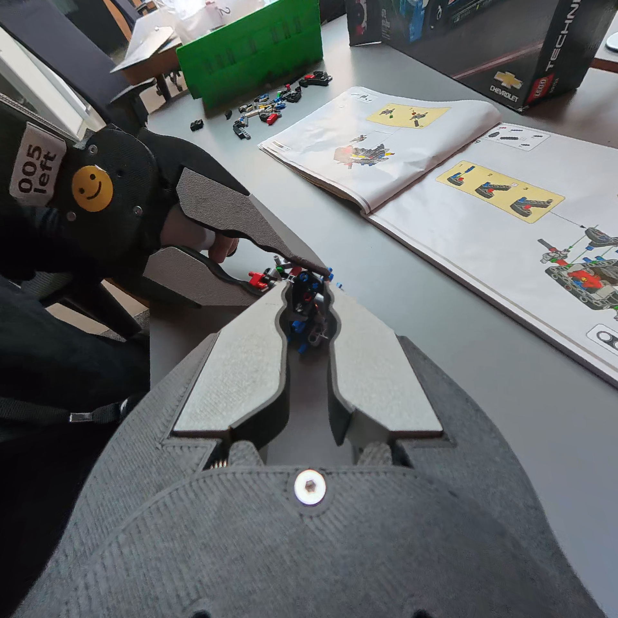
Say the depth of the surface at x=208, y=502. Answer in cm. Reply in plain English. Around 5cm.
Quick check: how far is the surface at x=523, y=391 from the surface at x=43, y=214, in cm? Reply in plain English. It comes to 45cm.
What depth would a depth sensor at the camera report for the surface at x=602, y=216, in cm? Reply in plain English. Around 20cm.
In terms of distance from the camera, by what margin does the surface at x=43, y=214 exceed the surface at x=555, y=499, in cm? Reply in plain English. Around 14cm deeper.
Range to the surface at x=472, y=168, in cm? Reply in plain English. The surface at x=472, y=168 sits about 26cm away.
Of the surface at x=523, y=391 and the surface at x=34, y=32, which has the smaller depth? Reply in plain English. The surface at x=523, y=391 is nearer.
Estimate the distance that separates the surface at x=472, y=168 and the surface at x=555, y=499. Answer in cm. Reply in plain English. About 27cm apart.
